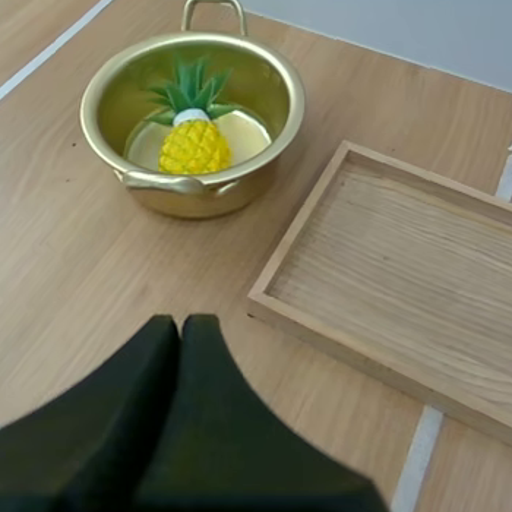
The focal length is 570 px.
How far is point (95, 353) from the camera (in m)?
0.375
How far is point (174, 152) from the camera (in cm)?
41.4
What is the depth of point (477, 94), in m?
0.521
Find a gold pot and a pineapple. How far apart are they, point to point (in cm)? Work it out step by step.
Gold pot: at (264, 85), depth ≈ 46.8 cm
Pineapple: at (195, 149), depth ≈ 41.0 cm
Gap across the image ≈ 7.7 cm
Depth gap = 46.8 - 41.0 = 5.8 cm
Distance = sqrt(gap across the image^2 + depth gap^2) = sqrt(7.7^2 + 5.8^2) = 9.6 cm
